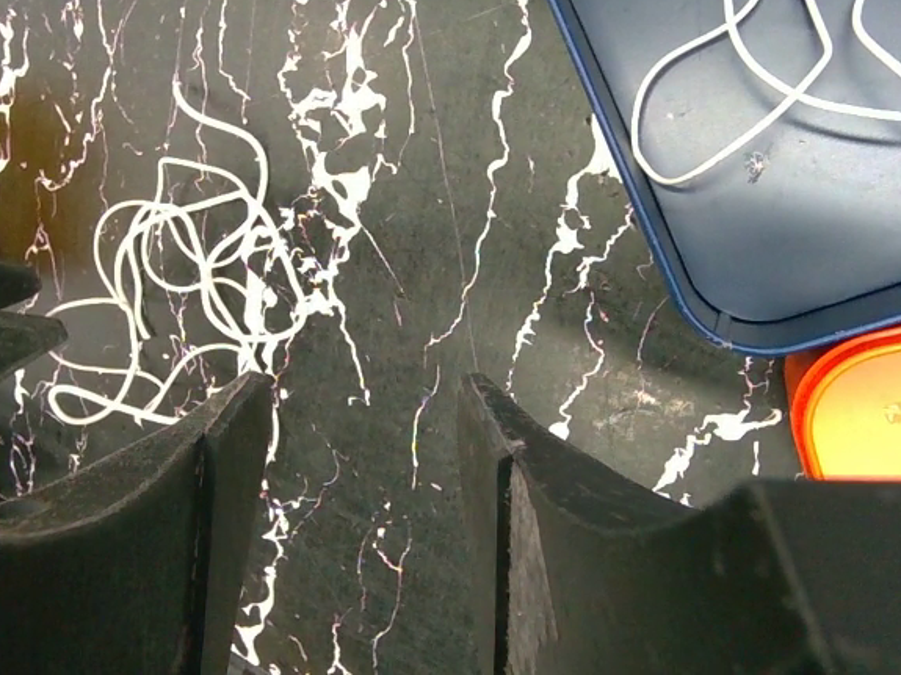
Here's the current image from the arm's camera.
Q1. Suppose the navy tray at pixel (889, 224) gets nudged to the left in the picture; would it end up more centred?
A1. yes

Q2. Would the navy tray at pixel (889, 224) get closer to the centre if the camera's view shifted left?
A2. no

